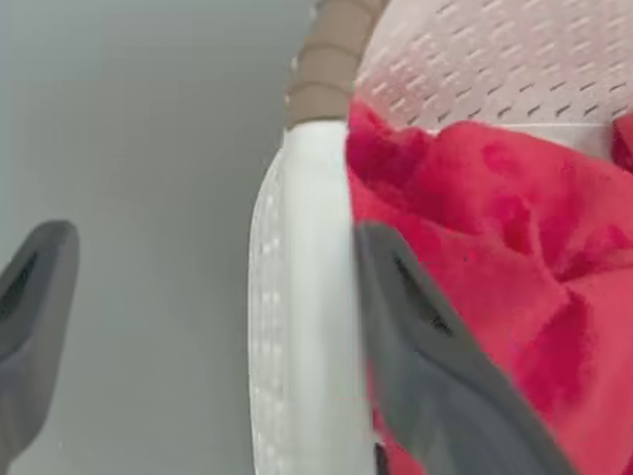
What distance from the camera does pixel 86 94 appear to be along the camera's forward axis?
8.60 inches

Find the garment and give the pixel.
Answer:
(530, 284)

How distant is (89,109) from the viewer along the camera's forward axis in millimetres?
220

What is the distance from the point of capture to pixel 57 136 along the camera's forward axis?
21.9cm

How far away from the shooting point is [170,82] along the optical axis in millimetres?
222

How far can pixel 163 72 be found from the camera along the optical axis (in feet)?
0.728

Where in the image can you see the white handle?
(312, 314)
